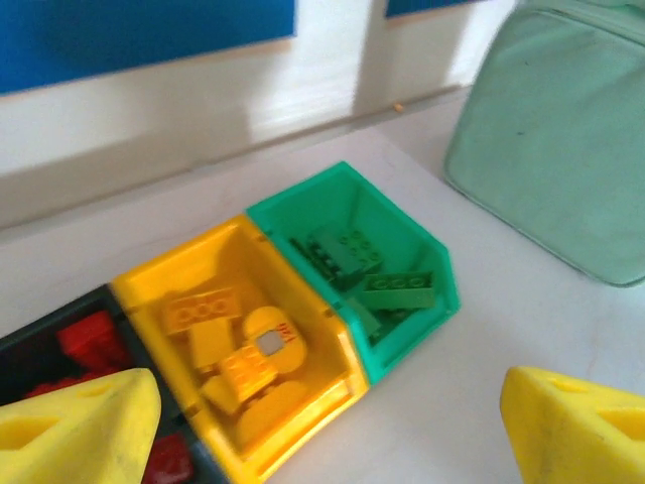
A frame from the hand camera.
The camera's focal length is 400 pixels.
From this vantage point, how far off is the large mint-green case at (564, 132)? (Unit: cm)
36.8 centimeters
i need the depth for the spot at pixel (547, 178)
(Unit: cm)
40.5 centimeters
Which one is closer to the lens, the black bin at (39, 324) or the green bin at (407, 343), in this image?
the black bin
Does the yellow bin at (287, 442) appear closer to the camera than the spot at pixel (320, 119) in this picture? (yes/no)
yes
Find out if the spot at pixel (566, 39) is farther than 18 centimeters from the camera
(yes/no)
yes
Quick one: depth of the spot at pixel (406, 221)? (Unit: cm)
36.7 centimeters
